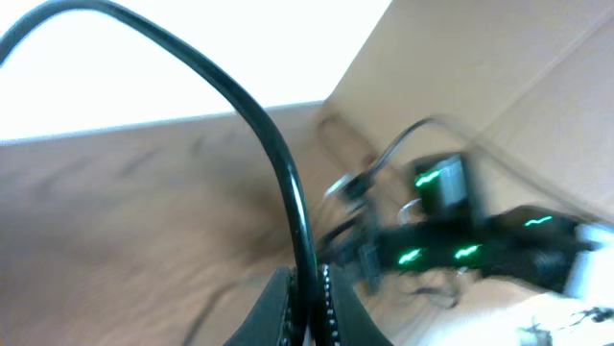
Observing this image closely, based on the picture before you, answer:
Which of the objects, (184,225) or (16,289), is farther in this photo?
(184,225)

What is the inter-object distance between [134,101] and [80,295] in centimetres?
31.4

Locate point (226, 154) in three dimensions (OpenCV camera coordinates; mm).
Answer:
(-166, -38, 628)

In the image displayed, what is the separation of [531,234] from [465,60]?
624 millimetres

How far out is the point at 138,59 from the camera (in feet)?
1.543

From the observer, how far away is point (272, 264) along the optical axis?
51.1 centimetres

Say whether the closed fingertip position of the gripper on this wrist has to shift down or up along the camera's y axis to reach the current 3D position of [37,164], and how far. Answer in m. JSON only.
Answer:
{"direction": "up", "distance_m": 0.045}

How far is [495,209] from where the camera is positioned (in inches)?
31.91

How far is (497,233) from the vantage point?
0.942 feet

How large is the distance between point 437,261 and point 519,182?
59.4cm

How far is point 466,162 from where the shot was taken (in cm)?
29.2

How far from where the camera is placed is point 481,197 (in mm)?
305

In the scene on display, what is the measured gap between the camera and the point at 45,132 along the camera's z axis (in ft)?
1.497

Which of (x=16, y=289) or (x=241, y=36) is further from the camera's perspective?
(x=241, y=36)

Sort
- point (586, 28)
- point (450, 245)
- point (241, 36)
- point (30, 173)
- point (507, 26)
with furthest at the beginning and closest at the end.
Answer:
point (507, 26) > point (586, 28) > point (241, 36) > point (30, 173) > point (450, 245)

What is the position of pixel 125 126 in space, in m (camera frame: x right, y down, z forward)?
(-0.323, -0.082, 0.543)

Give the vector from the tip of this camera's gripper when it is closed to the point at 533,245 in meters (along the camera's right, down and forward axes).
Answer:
(0.190, 0.027, 0.164)

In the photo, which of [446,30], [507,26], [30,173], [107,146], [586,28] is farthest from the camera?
[446,30]

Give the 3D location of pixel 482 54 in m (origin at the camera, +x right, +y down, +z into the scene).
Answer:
(0.412, -0.284, 0.739)

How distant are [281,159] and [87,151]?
51.0 centimetres

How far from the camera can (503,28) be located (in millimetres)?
701

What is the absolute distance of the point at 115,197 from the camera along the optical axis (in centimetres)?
44.9

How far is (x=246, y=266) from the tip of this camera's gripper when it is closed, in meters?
0.415

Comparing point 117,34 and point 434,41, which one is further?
point 434,41

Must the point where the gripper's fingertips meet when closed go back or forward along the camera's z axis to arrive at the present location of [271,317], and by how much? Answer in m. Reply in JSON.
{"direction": "back", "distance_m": 0.031}

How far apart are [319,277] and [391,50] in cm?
89.0

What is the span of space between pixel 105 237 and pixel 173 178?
146mm
